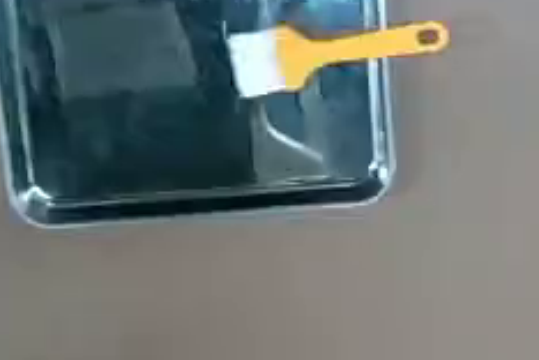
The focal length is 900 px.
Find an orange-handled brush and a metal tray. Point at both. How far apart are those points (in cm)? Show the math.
Orange-handled brush: at (275, 58), depth ≈ 60.8 cm
Metal tray: at (111, 17), depth ≈ 60.8 cm
Gap in the image plane ≈ 11.5 cm
Depth gap = 60.8 − 60.8 = 0.0 cm
Distance = √(gap in the image plane² + depth gap²) = √(11.5² + 0.0²) = 11.5 cm
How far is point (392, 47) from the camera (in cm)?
58.2
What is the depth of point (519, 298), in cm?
63.9
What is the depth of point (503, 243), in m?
0.633
